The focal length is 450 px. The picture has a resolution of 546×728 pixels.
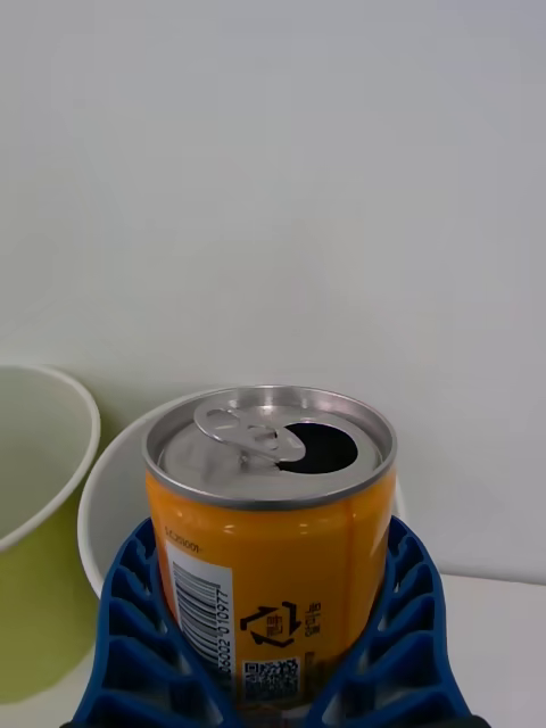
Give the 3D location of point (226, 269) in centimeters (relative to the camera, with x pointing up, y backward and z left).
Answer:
(6.8, -30.9, 2.8)

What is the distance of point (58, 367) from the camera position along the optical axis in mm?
388

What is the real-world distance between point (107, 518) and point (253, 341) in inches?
6.29

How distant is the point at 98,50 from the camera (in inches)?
9.58

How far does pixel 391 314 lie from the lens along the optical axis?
0.316 meters

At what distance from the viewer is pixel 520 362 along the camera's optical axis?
32.7 cm

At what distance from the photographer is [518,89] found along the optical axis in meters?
0.234

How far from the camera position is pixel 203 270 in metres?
0.311

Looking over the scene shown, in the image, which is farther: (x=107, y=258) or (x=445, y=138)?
(x=107, y=258)

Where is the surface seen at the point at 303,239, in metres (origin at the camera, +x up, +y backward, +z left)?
(0.083, -0.290, -0.023)

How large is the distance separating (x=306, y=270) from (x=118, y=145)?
13.9 centimetres

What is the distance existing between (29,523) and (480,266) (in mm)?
323

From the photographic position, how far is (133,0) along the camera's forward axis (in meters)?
0.233

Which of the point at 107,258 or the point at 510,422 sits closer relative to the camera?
the point at 107,258

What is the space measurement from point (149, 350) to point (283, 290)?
0.406 feet

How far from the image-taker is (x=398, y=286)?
0.302 m

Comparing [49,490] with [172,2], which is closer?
[172,2]

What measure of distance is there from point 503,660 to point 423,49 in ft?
1.678

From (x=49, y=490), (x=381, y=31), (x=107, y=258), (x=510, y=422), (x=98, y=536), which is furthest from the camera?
(x=49, y=490)

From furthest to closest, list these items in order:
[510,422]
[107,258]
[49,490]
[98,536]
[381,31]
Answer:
[49,490] → [510,422] → [107,258] → [98,536] → [381,31]

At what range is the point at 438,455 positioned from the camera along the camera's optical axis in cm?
39.5

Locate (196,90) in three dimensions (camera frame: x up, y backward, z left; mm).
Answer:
(156, -249, 40)

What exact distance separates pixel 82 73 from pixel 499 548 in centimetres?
54.6
